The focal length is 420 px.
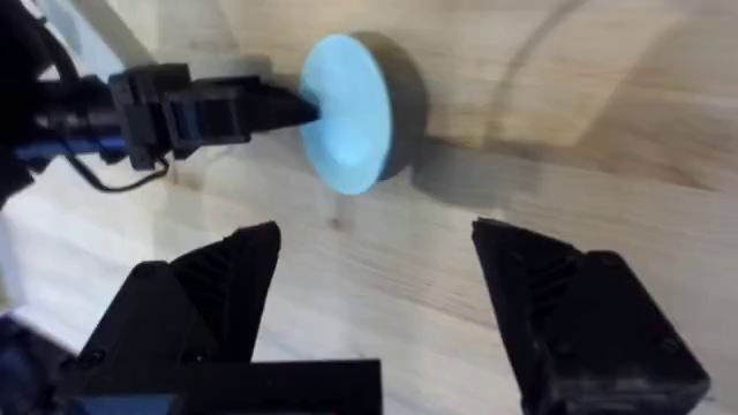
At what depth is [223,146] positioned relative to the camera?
0.41 meters

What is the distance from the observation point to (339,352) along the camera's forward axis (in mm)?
411

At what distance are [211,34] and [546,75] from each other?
11.17 inches

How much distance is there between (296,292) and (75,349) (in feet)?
1.74

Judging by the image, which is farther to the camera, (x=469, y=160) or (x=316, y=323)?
(x=316, y=323)

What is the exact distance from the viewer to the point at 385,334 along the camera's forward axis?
0.38m

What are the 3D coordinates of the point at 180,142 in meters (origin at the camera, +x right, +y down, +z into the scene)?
(-0.133, -0.041, 0.290)

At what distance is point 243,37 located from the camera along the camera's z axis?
35.9 centimetres

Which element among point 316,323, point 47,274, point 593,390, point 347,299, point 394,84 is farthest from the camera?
point 47,274

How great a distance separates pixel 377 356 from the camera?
39.4 cm

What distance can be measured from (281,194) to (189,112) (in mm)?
125

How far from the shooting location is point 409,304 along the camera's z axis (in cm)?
35.7

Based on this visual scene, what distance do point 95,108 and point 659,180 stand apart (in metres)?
0.37

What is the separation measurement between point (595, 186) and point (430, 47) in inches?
5.58

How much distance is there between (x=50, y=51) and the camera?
28.1 centimetres

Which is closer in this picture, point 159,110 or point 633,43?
point 633,43

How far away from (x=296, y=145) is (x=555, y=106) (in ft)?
0.68

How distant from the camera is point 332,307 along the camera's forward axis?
0.40 m

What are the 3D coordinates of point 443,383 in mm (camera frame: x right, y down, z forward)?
(60, 157, 363)

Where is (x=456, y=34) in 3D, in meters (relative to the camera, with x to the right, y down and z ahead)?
(0.055, -0.112, 0.281)

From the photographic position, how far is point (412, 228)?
0.34 meters

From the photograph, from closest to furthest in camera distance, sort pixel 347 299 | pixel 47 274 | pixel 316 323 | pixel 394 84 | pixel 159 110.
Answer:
pixel 159 110, pixel 394 84, pixel 347 299, pixel 316 323, pixel 47 274

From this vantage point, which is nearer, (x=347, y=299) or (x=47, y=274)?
(x=347, y=299)
